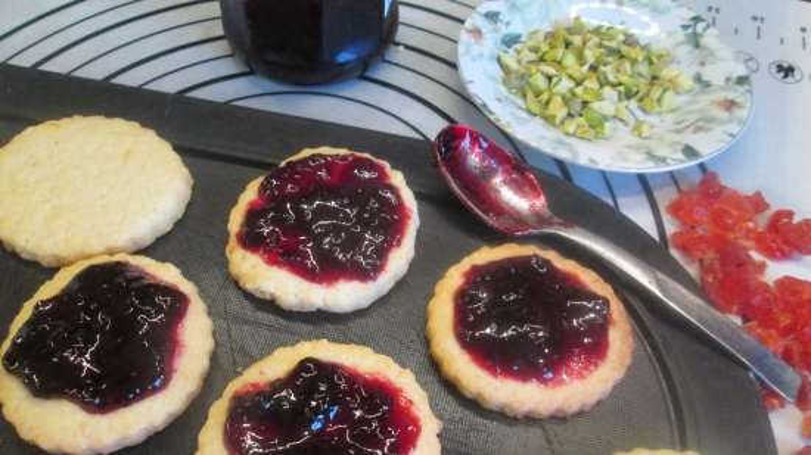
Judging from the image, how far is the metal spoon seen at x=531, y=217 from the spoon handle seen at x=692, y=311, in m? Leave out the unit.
0.058
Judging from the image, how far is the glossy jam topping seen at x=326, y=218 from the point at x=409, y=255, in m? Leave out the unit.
0.028
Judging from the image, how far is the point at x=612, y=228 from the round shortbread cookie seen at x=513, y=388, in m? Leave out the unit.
0.072
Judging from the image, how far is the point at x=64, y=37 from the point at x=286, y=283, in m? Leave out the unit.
0.164
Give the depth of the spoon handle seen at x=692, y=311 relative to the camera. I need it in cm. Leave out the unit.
34.8
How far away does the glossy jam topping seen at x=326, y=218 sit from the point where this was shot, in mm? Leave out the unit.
359
